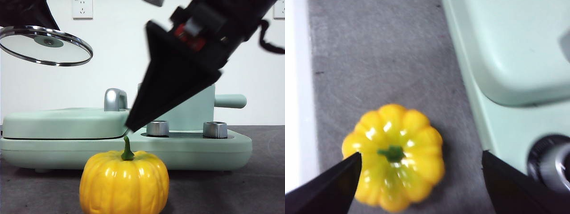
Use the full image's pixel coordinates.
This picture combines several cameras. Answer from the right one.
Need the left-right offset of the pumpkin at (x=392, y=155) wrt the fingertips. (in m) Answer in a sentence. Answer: Laterally, the pumpkin at (x=392, y=155) lies away from the gripper tips by 0.021 m left.
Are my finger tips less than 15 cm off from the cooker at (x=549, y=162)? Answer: Yes.
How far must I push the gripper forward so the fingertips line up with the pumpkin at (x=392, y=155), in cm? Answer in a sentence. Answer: The forward offset of the pumpkin at (x=392, y=155) from the gripper's fingertips along the gripper's pointing direction is 2.8 cm.
